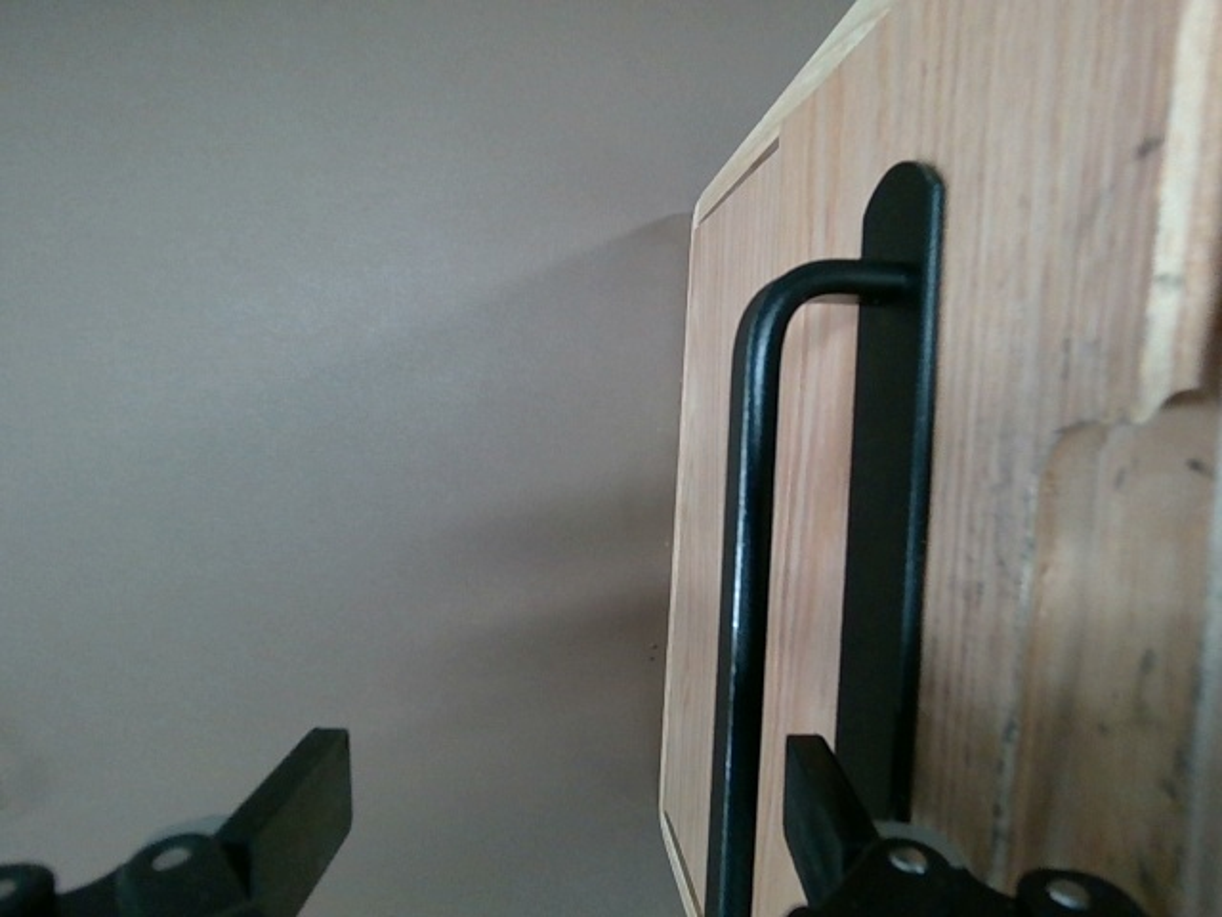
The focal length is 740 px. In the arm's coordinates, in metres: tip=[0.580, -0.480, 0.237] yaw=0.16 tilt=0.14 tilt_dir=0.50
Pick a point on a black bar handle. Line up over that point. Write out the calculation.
Black bar handle: pixel (892, 276)
Going straight down, the gripper lands at: (533, 514)
Offset right in the image: about 0.069 m
Offset up in the image: about 0.092 m
Image right, in the arm's axes = (cos(yaw), sin(yaw)) = (cos(0.16), sin(0.16)) = (0.987, 0.159)
Image up, in the arm's axes = (-sin(yaw), cos(yaw)) = (-0.159, 0.987)
Move = offset right * image right + offset up * image up = 0.069 * (0.987, 0.159) + 0.092 * (-0.159, 0.987) = (0.053, 0.102) m
Target = tip + move = (0.580, -0.480) + (0.053, 0.102) = (0.633, -0.378) m
Distance to move = sqrt(0.053^2 + 0.102^2) = 0.115 m
Lined up before moving (within 0.02 m)? 0.115 >= 0.02, so no
